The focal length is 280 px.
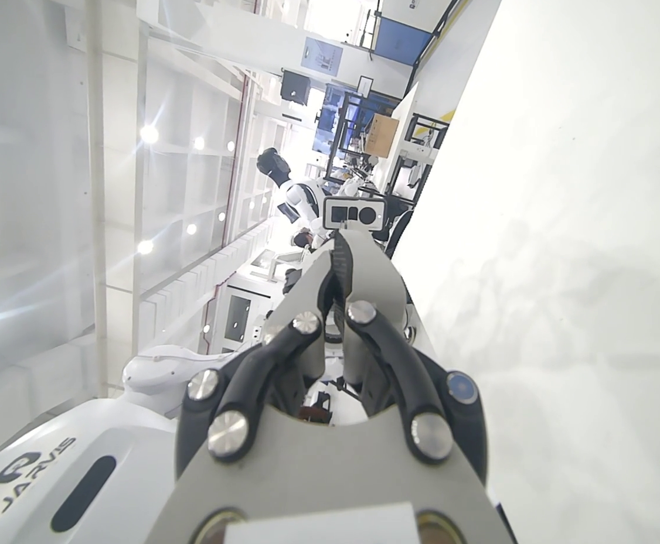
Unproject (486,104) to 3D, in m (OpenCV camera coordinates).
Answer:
(0.252, -0.268, 0.391)

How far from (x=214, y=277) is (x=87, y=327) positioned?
205.2 cm

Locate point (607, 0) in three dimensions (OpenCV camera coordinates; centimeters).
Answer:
(25.0, -24.5, 20.5)

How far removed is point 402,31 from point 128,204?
421.4cm

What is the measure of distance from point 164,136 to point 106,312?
2520mm

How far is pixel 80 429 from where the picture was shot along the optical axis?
0.355 meters

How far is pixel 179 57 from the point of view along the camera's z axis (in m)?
3.485

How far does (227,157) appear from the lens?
5.141 m

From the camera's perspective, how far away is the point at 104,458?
33.5cm

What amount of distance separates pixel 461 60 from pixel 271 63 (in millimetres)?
2447

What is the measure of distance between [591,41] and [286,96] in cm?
456.4

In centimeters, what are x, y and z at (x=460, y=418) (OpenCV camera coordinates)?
(3.3, 3.6, 6.6)

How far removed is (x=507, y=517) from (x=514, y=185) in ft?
0.966

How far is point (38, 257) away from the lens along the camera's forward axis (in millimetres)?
2730

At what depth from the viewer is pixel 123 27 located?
8.288 feet

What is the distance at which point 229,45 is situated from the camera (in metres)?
3.310

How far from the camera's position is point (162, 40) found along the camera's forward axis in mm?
3204

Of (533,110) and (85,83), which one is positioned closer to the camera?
(533,110)

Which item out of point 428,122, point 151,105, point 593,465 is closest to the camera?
point 593,465

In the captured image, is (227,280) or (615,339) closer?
(615,339)

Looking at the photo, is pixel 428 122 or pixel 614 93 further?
pixel 428 122

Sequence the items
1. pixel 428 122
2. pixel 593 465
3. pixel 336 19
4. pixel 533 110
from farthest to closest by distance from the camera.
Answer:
pixel 336 19, pixel 428 122, pixel 533 110, pixel 593 465

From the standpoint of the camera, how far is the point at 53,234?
278.1 cm
